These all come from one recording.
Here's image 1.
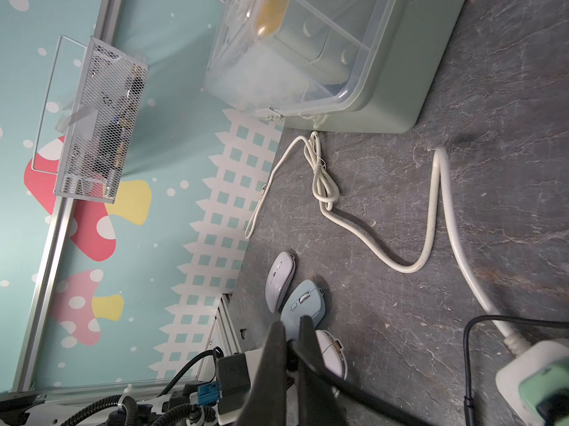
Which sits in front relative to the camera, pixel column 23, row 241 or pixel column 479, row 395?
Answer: pixel column 479, row 395
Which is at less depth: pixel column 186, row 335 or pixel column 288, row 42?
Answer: pixel column 288, row 42
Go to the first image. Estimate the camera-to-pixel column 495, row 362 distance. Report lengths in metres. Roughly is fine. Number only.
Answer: 0.19
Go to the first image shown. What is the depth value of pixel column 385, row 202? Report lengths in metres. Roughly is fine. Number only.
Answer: 0.31
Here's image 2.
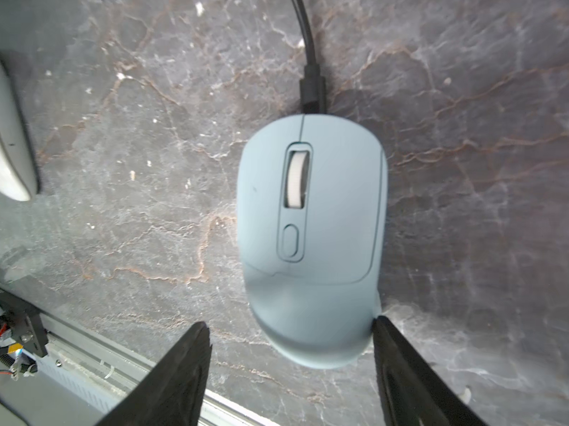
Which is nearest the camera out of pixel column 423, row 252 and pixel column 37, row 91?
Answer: pixel column 423, row 252
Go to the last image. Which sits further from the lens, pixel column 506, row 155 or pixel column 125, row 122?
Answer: pixel column 125, row 122
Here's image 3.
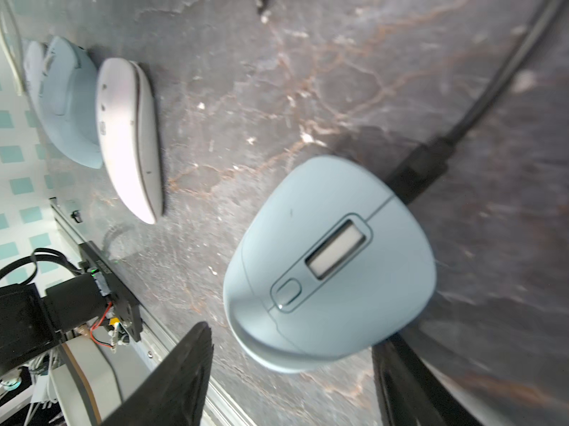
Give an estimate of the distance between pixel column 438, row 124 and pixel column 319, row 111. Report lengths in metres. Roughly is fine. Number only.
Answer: 0.04
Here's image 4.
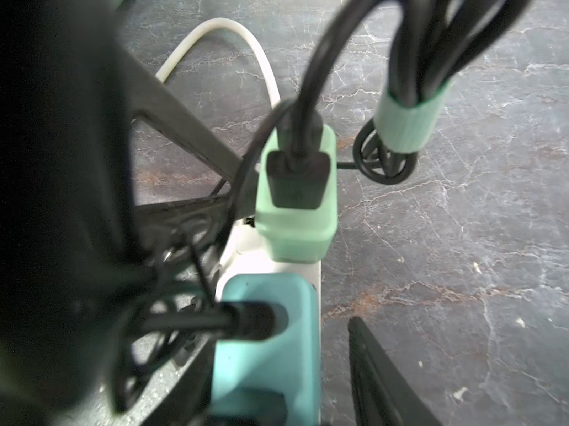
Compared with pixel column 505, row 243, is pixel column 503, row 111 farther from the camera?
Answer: yes
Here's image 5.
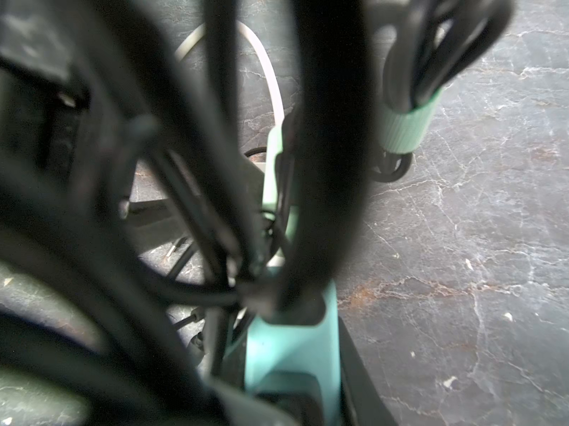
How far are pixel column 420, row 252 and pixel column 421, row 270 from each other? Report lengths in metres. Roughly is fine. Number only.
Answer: 0.01
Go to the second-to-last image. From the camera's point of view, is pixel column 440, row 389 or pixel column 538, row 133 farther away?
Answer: pixel column 538, row 133
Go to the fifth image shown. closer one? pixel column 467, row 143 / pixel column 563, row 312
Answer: pixel column 563, row 312
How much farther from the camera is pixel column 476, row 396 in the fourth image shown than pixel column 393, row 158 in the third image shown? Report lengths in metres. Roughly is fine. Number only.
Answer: 0.03
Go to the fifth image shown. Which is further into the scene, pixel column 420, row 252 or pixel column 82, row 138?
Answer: pixel column 420, row 252
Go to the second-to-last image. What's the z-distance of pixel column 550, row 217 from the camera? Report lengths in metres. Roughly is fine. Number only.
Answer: 0.14
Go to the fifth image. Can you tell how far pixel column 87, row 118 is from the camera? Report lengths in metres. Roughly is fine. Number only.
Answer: 0.07
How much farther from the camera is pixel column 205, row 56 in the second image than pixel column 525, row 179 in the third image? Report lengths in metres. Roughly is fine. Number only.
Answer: 0.05
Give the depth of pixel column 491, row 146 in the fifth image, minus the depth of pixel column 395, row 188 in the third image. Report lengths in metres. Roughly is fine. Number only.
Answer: 0.08
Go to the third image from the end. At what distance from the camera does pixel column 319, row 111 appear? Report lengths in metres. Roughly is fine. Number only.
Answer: 0.09
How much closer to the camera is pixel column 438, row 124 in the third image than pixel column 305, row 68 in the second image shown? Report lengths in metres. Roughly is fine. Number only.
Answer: 0.02
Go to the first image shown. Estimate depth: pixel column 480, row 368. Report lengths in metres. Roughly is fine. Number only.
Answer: 0.19
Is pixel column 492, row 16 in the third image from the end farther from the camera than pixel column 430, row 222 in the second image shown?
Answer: no
